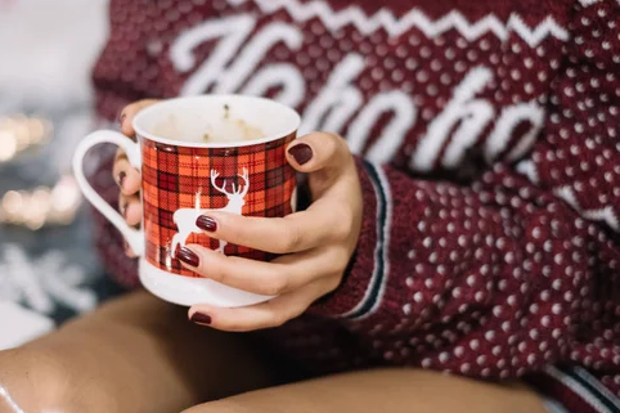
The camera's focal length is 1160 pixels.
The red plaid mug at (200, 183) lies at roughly 560 millimetres from the camera.
